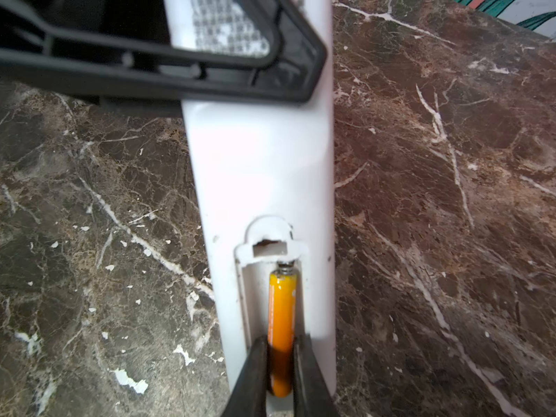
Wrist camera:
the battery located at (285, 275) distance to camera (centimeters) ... 8.3
